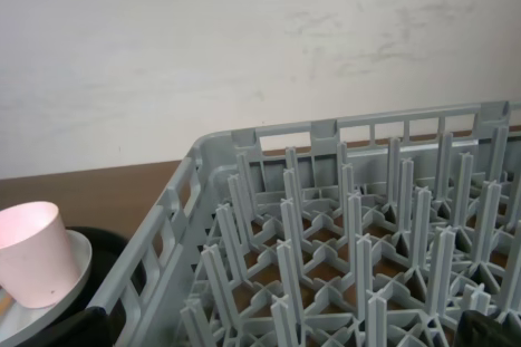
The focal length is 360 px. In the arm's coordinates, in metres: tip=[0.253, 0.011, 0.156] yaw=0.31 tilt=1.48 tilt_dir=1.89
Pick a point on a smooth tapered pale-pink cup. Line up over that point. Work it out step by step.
Smooth tapered pale-pink cup: pixel (0, 235)
Spot straight below the gripper: below the picture
Error right in the picture: about -0.280 m
Error up in the picture: about 0.207 m
Picture right, in the arm's axes = (cos(yaw), sin(yaw)) = (cos(0.31), sin(0.31)) = (0.952, 0.305)
Picture up, in the arm's axes = (-sin(yaw), cos(yaw)) = (-0.305, 0.952)
Move = error right * picture right + error up * picture up = -0.280 * (0.952, 0.305) + 0.207 * (-0.305, 0.952) = (-0.330, 0.112) m
Target = tip + move = (0.253, 0.011) + (-0.330, 0.112) = (-0.077, 0.123) m
Length of the move = sqrt((-0.330)^2 + 0.112^2) = 0.348 m
Lined up to begin with (within 0.02 m)? 0.348 >= 0.02, so no
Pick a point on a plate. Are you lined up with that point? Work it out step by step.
Plate: pixel (22, 321)
Spot straight below the gripper: below the picture
Error right in the picture: about -0.271 m
Error up in the picture: about 0.169 m
Picture right, in the arm's axes = (cos(yaw), sin(yaw)) = (cos(0.31), sin(0.31)) = (0.952, 0.305)
Picture up, in the arm's axes = (-sin(yaw), cos(yaw)) = (-0.305, 0.952)
Move = error right * picture right + error up * picture up = -0.271 * (0.952, 0.305) + 0.169 * (-0.305, 0.952) = (-0.310, 0.078) m
Target = tip + move = (0.253, 0.011) + (-0.310, 0.078) = (-0.057, 0.089) m
Length of the move = sqrt((-0.310)^2 + 0.078^2) = 0.320 m
Lined up (within 0.02 m)? 0.320 >= 0.02, so no
